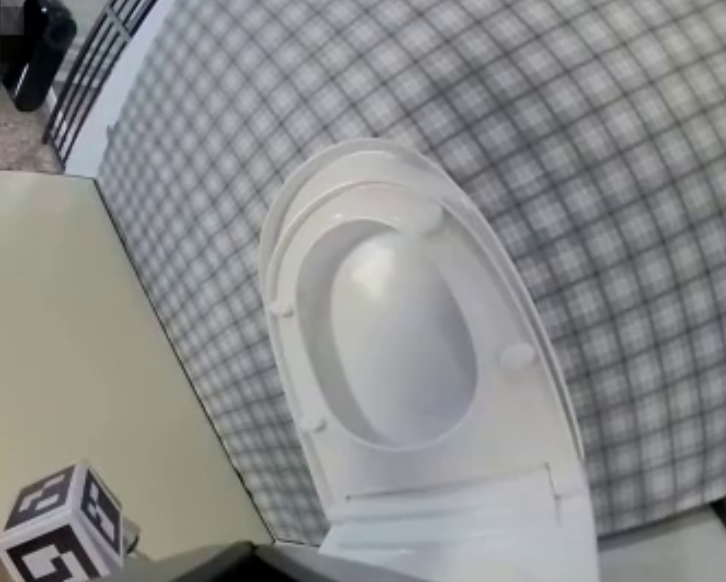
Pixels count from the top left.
Question: Note to self: check how much farther the surface at (254, 478) is from the camera than the surface at (259, 228). No need to be exact.
Answer: ~19cm

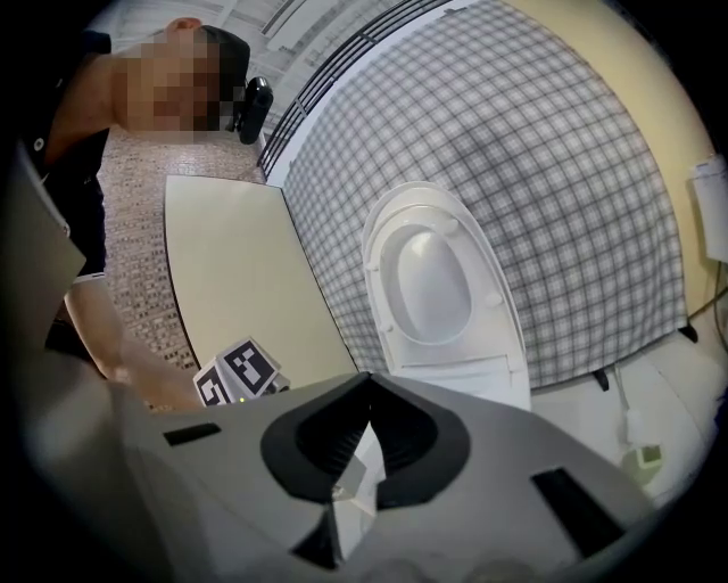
Question: Note to self: check how much farther the surface at (316, 375) is from the camera than the surface at (484, 391). No need to be exact.
Answer: ~70cm

